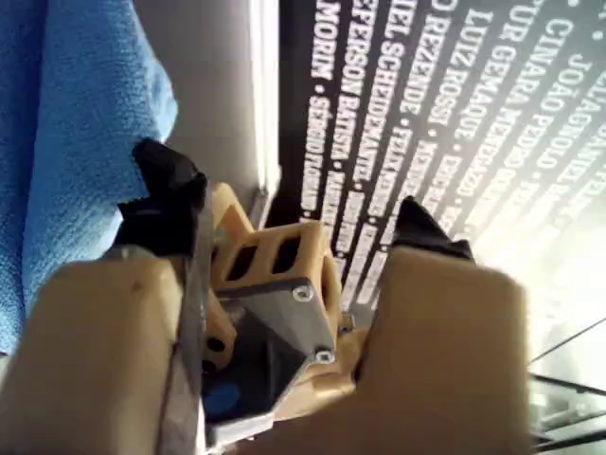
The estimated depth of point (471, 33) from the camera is 0.59 m.
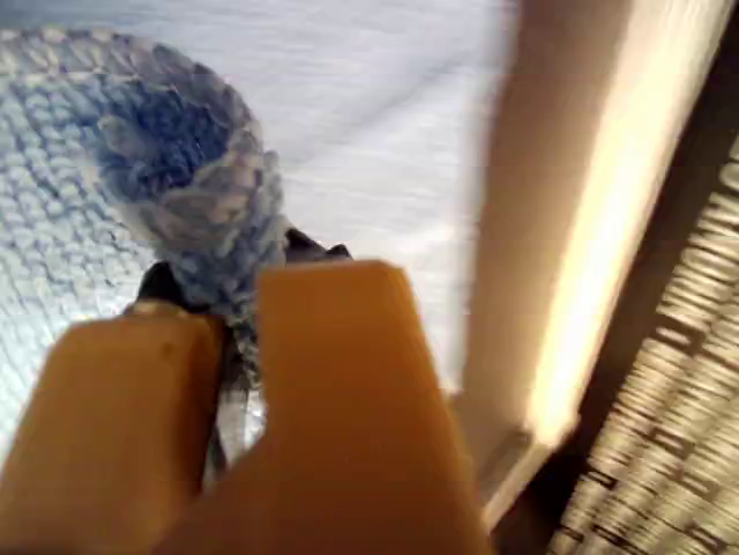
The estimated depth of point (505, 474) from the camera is 0.66 m.
